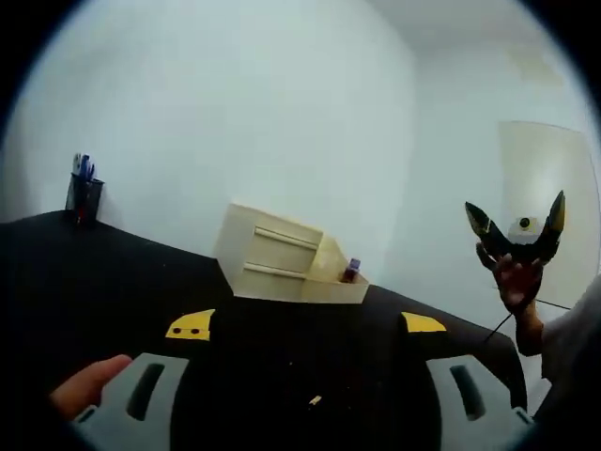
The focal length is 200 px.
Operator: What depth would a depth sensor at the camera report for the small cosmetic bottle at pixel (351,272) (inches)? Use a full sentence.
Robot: From the lens, the small cosmetic bottle at pixel (351,272) is about 19.5 inches away.
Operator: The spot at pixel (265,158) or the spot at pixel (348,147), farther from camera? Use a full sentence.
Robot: Of the pair the spot at pixel (265,158) and the spot at pixel (348,147), the one farther out is the spot at pixel (348,147).
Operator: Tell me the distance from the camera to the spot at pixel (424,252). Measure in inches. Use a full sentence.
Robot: The spot at pixel (424,252) is at a depth of 29.2 inches.
